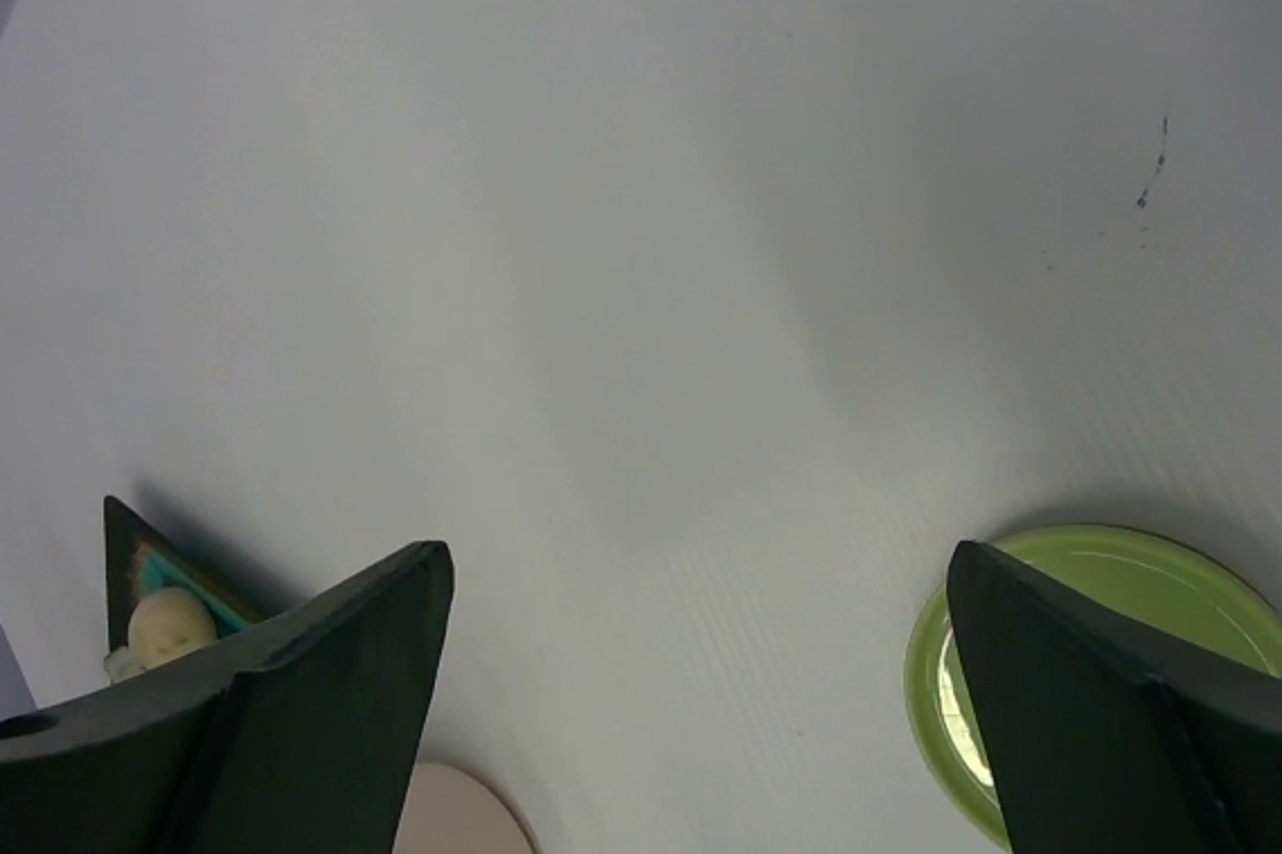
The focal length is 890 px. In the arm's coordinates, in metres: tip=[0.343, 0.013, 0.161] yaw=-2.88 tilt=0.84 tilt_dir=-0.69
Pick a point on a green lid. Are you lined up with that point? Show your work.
Green lid: pixel (1141, 575)
Where the gripper would land, going straight down: (963, 420)
Error right in the image ≈ 0.055 m
Error up in the image ≈ -0.038 m
Image right, in the arm's axes = (cos(yaw), sin(yaw)) = (cos(-2.88), sin(-2.88)) = (-0.966, -0.259)
Image up, in the arm's axes = (-sin(yaw), cos(yaw)) = (0.259, -0.966)
Move = error right × image right + error up × image up = 0.055 × (-0.966, -0.259) + (-0.038) × (0.259, -0.966) = (-0.063, 0.022) m
Target = tip + move = (0.343, 0.013) + (-0.063, 0.022) = (0.280, 0.035) m
Distance to move = √((-0.063)² + 0.022²) = 0.067 m
Lined up (within 0.02 m)? 0.067 ≥ 0.02, so no
